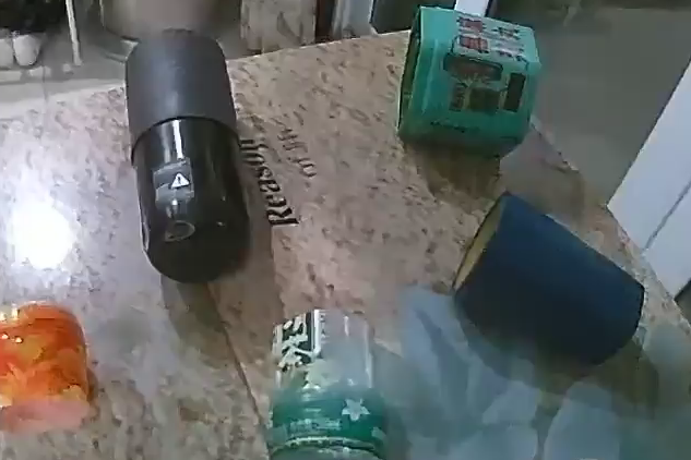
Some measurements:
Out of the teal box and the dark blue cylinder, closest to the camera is the dark blue cylinder.
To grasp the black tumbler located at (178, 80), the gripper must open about 6.7 cm.
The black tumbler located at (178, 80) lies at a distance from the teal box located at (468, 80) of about 20.2 cm.
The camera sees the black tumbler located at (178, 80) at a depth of 43.2 cm.
